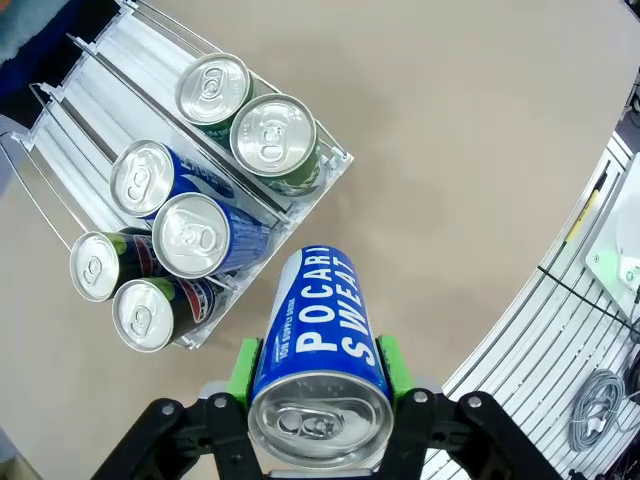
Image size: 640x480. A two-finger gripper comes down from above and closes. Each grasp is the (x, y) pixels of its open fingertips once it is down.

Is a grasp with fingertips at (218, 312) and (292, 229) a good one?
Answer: No

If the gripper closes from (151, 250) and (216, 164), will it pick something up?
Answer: Yes

